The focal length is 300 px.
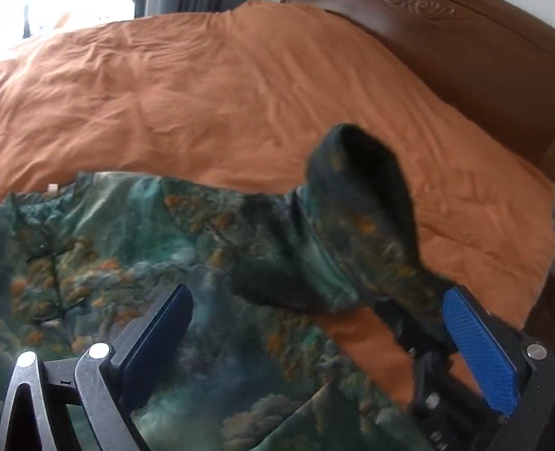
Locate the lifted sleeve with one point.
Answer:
(362,210)

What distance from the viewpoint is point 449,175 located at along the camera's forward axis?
59.5 centimetres

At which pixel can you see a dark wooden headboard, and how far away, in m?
(464, 49), 0.777 m

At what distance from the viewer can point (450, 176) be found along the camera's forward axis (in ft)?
1.944

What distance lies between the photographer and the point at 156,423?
21.6cm

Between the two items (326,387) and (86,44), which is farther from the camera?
(86,44)

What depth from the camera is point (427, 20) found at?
33.06 inches

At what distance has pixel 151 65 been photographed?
2.355 feet

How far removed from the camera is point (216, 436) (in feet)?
0.717

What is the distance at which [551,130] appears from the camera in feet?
2.075

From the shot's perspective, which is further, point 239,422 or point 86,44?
point 86,44

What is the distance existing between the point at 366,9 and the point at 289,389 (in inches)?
55.22

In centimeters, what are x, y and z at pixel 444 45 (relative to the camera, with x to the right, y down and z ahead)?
(60.3, -65.9, 83.2)

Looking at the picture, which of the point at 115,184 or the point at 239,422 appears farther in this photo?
the point at 115,184

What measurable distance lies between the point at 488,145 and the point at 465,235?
43.4 centimetres

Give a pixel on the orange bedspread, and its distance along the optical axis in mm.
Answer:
(183, 93), 641 mm

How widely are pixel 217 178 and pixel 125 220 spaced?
0.553 ft

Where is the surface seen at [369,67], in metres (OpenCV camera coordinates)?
(0.287, -0.508, 0.837)

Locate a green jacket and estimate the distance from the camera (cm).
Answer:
(134,268), 32.2 cm

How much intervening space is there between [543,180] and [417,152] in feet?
1.708

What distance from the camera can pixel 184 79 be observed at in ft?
2.256
